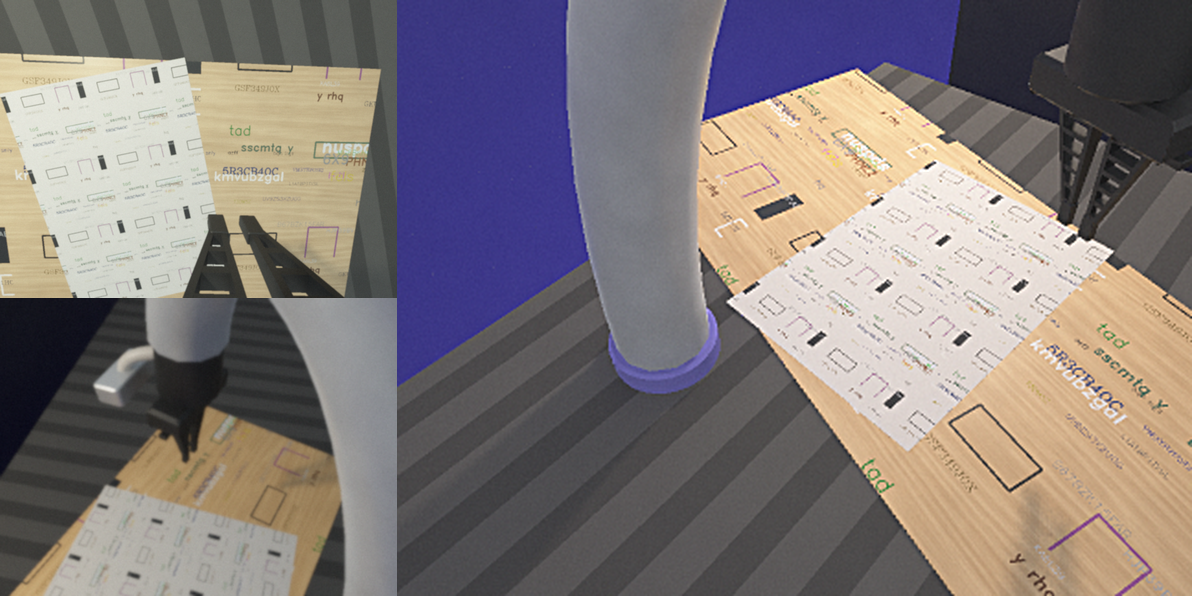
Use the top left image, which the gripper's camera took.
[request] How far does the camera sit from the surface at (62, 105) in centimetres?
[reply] 20.8
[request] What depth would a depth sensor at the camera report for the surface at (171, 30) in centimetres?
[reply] 20.5
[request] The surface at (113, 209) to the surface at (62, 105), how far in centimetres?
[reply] 13.5
